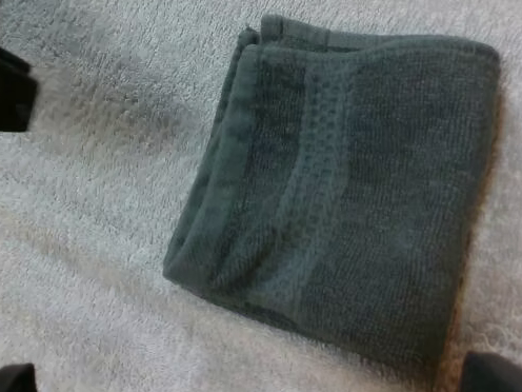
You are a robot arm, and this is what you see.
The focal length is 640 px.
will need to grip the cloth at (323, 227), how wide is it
It's about 14.2 cm across.
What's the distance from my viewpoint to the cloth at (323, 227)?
Depth: 31.9 cm.
